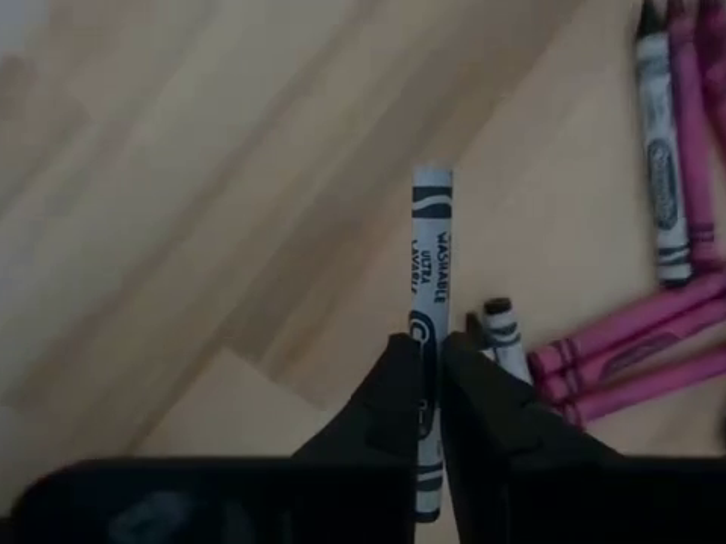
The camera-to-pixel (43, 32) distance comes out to 142 millimetres.
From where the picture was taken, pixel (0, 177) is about 142 millimetres away.
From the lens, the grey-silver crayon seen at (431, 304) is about 99 millimetres away.
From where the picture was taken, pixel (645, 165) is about 157 millimetres away.
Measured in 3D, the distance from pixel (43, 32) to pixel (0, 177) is 42 millimetres.
